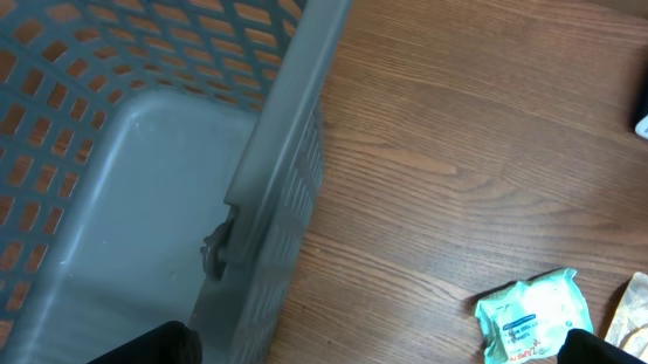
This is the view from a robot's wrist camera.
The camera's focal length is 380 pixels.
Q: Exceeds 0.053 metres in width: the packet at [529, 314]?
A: yep
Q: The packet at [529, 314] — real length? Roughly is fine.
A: 0.11 metres
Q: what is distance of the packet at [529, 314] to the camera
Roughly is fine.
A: 0.37 metres
